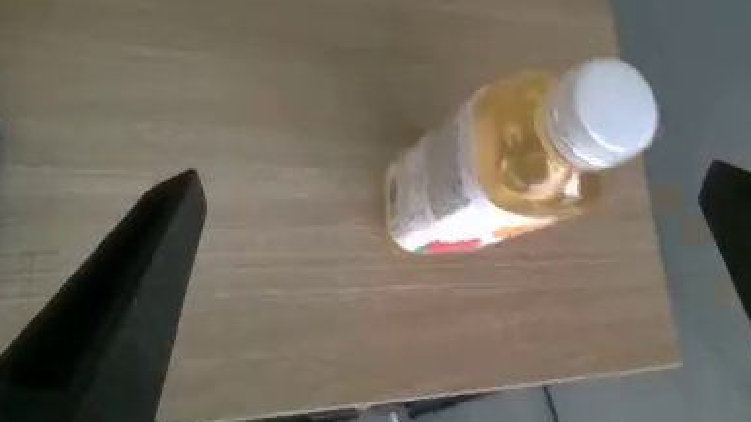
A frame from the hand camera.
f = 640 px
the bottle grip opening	0.065 m
